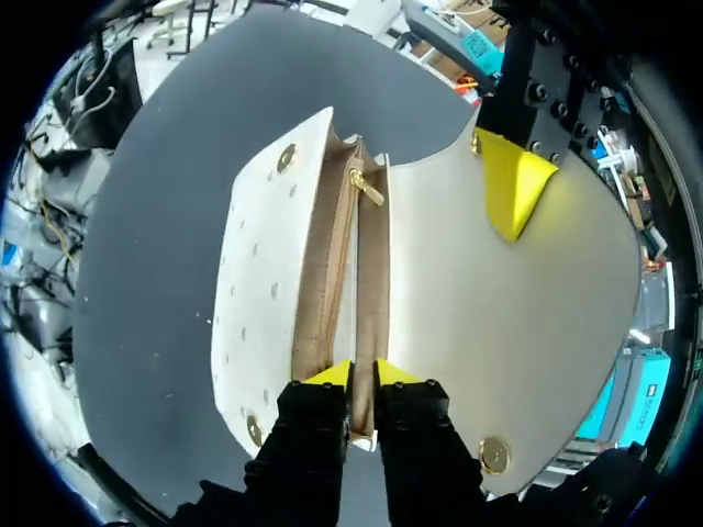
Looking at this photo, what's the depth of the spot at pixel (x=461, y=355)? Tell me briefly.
The depth of the spot at pixel (x=461, y=355) is 4.2 inches.

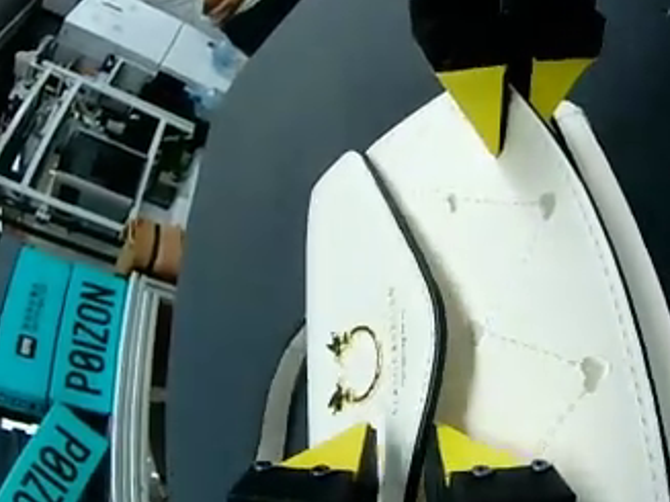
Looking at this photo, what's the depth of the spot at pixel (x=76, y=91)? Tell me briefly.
The depth of the spot at pixel (x=76, y=91) is 117.7 inches.

